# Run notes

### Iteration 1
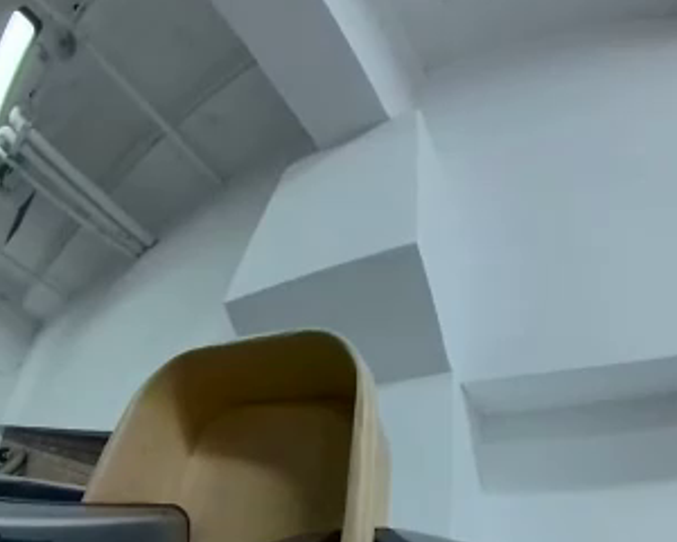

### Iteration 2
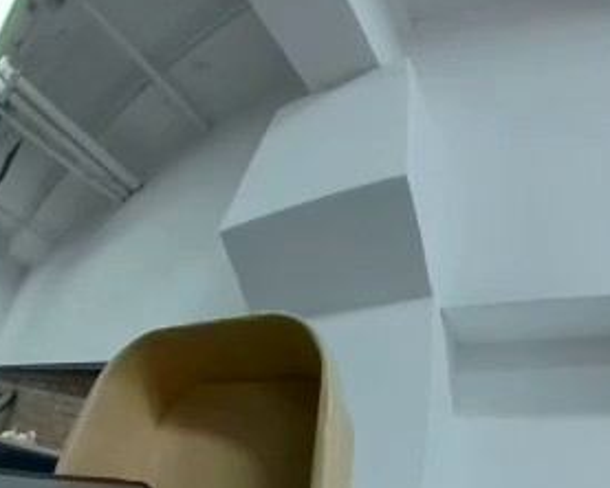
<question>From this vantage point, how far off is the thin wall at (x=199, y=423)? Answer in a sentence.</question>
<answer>That's 5.5in.</answer>
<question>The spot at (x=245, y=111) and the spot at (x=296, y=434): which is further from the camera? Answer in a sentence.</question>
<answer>The spot at (x=245, y=111) is more distant.</answer>
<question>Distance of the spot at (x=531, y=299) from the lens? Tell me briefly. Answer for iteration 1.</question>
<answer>About 20.3in from the camera.</answer>
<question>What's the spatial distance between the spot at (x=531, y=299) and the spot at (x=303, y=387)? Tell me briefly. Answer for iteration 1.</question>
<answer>Roughly 19.7in.</answer>
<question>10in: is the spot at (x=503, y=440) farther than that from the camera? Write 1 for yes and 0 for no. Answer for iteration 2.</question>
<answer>1</answer>
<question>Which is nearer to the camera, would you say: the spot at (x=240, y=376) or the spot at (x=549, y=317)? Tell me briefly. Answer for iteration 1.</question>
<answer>The spot at (x=240, y=376), it seems.</answer>
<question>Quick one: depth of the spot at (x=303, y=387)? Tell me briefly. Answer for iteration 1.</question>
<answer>Approximately 5.7in.</answer>
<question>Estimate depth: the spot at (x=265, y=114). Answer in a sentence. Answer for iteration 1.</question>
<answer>I'd estimate 76.9in.</answer>
